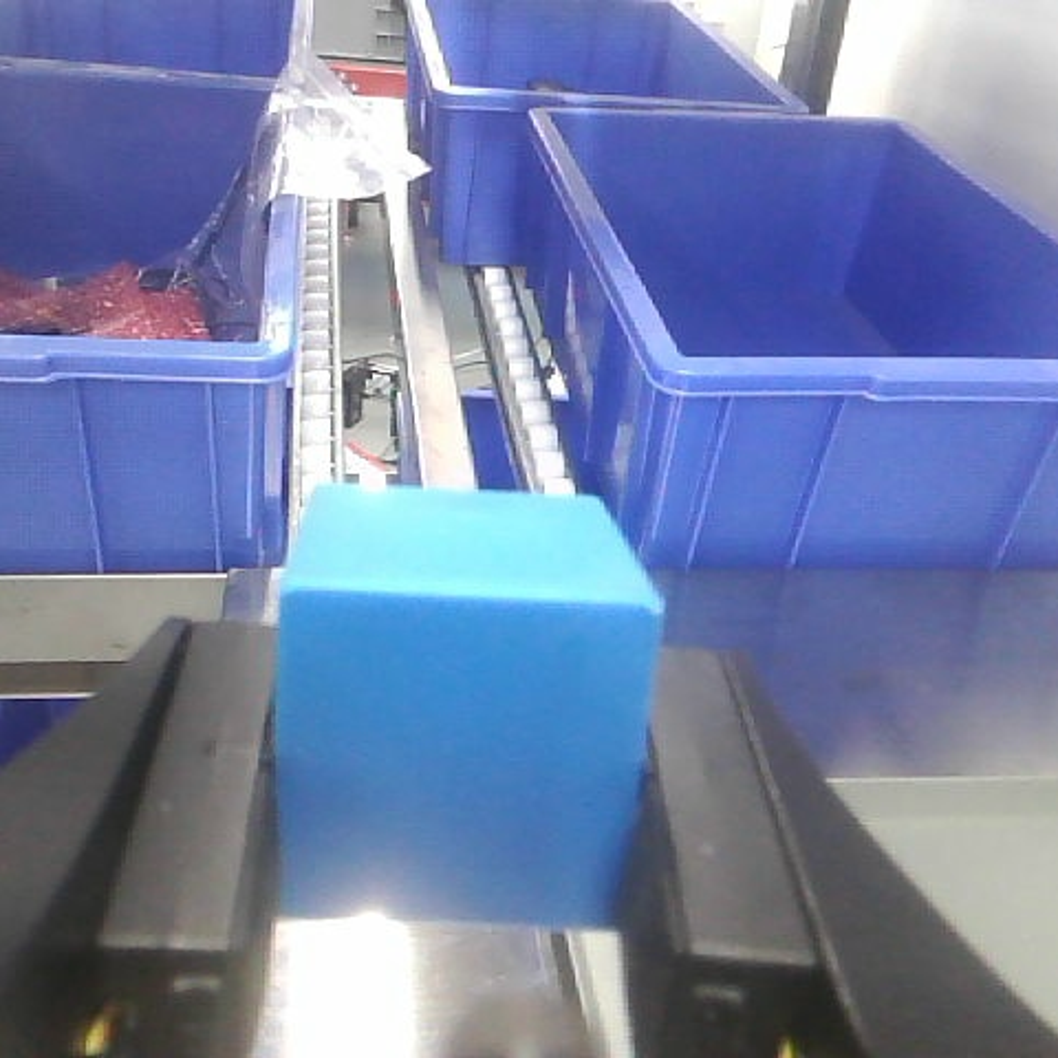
Keeping the camera still, which direction would the empty blue bin near (854, 331) have to move to be centred left-to-right in the image? Answer left or right.
Answer:
left
Imagine sliding the blue block near (468, 706) to where the empty blue bin near (854, 331) is: how far left/right, up/down and forward/back does it go, by the camera's axes? In mm, please.
Answer:
right: 375, up: 154 and forward: 894
Is the blue block near (468, 706) narrow enough for the fingers, given they open to 50 millimetres?
Answer:
yes
